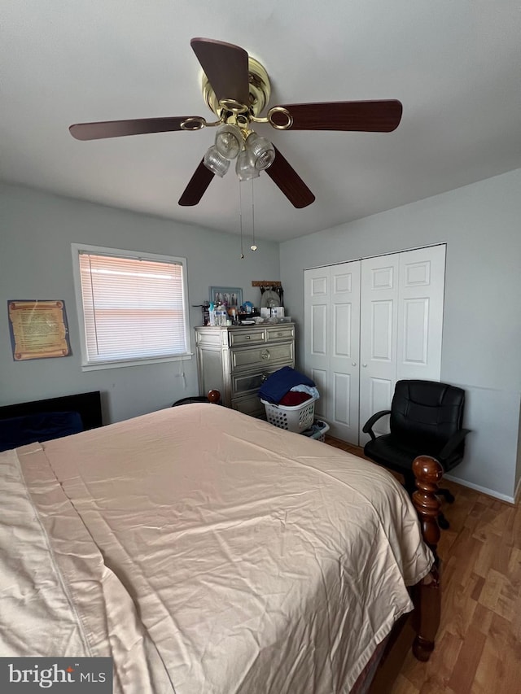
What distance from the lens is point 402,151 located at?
1679 millimetres

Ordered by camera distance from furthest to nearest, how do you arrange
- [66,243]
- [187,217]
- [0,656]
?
[187,217] → [66,243] → [0,656]

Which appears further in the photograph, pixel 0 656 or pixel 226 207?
pixel 226 207

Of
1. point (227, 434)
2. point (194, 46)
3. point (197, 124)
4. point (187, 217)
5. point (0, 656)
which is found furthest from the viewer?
point (187, 217)

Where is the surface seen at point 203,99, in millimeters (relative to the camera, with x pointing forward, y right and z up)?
(1274, -272, 1172)

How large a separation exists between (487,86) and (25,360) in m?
3.25

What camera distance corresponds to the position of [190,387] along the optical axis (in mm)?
3035

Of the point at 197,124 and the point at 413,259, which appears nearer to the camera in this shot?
the point at 197,124

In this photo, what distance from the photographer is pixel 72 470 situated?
4.03 feet

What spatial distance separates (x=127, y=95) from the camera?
1234 mm

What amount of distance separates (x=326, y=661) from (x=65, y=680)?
610mm

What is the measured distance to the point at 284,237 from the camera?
3.48 meters

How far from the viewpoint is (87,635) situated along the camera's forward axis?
568 mm

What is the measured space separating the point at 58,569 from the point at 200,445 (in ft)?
2.50

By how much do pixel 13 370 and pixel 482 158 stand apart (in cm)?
366

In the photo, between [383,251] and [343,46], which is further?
[383,251]

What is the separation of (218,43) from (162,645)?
1.45 m

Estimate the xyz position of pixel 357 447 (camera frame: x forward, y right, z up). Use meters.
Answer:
(3.10, 1.12, -1.16)

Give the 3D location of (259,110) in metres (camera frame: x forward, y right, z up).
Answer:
(1.23, -0.01, 1.08)

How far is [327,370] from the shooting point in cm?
335

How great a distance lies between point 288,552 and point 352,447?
2606mm

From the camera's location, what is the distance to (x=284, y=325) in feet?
10.6

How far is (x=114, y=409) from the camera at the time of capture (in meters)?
2.53
